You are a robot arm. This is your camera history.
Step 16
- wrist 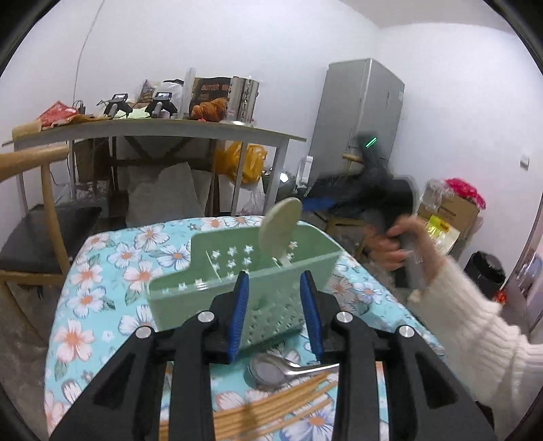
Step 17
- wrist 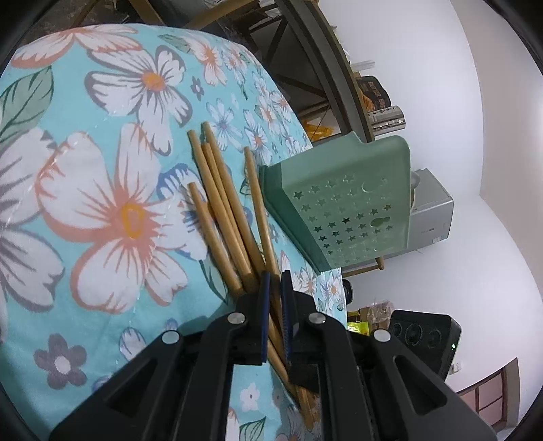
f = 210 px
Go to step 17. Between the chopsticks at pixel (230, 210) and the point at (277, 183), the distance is 83 millimeters.
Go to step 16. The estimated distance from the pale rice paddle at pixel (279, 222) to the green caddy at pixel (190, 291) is 109 millimeters.
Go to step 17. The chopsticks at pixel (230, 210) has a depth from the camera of 125 millimeters.
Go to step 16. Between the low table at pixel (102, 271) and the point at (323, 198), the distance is 374 millimeters.
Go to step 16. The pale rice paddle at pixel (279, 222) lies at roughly 205 millimeters from the camera.
